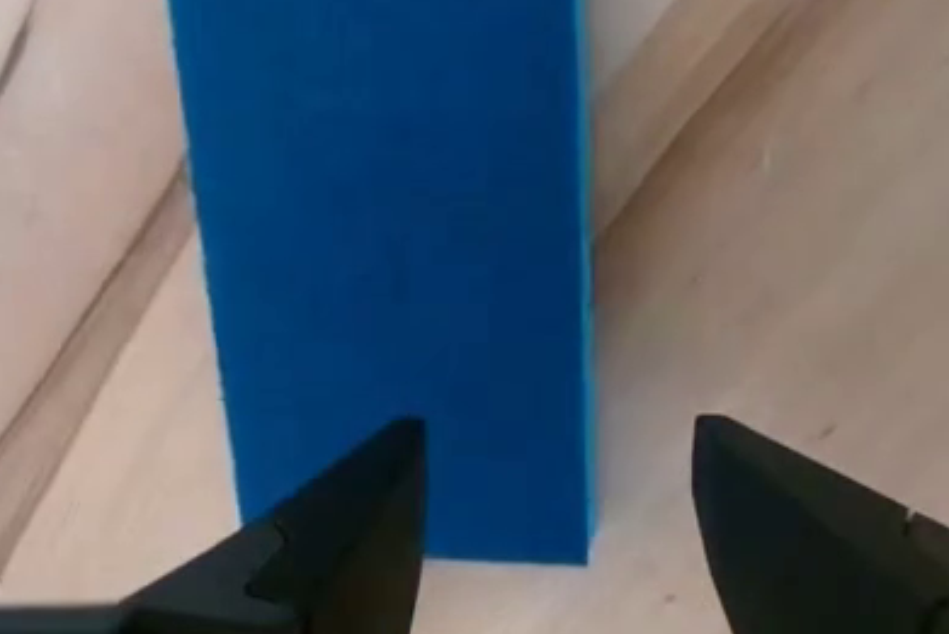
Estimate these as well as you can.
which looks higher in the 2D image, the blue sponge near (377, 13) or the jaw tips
the blue sponge near (377, 13)

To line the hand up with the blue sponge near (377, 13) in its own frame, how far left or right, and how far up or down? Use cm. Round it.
left 3, then up 6

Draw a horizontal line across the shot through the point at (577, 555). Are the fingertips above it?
yes

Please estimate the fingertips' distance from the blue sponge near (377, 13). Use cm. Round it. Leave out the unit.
7

